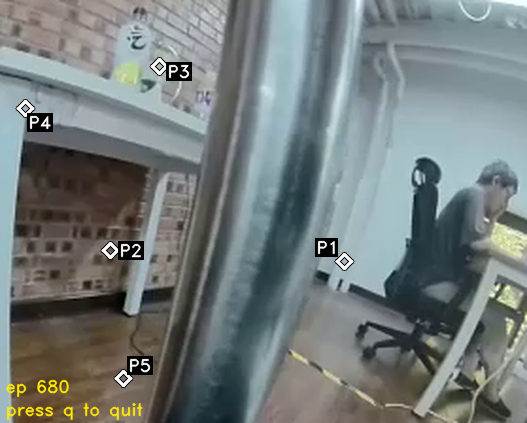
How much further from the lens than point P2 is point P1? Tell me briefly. 2.383m, approximately.
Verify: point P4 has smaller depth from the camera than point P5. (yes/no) Yes.
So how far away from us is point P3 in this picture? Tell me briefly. I'd say 0.642m.
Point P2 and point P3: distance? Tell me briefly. Roughly 0.782m.
